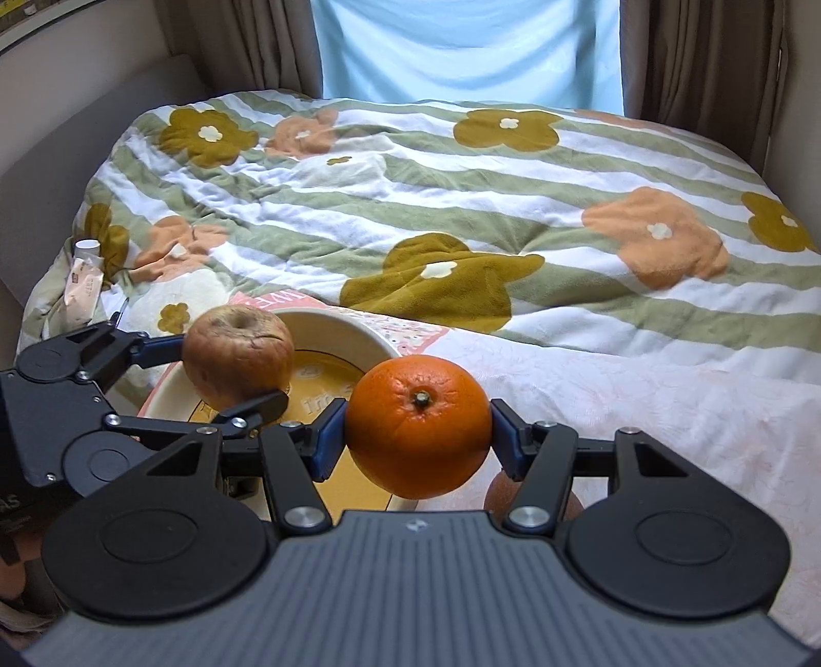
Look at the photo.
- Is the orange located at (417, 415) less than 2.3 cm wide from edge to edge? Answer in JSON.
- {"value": false}
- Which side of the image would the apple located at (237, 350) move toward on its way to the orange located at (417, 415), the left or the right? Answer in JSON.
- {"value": "right"}
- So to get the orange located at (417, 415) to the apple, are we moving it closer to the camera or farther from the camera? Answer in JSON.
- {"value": "farther"}
